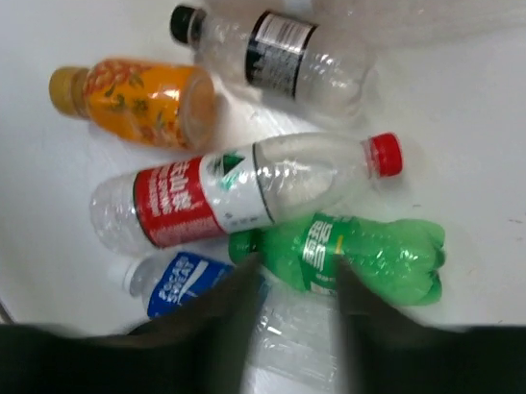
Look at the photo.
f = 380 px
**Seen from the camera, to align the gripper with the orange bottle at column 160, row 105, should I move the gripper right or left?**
Left.

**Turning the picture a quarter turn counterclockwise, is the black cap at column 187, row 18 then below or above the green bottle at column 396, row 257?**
Below.

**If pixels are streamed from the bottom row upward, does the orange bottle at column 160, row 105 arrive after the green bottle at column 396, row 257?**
Yes.

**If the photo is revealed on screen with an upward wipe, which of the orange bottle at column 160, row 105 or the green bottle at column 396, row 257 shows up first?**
The green bottle.

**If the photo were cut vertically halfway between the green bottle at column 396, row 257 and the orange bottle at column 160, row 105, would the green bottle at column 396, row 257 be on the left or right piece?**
Right.

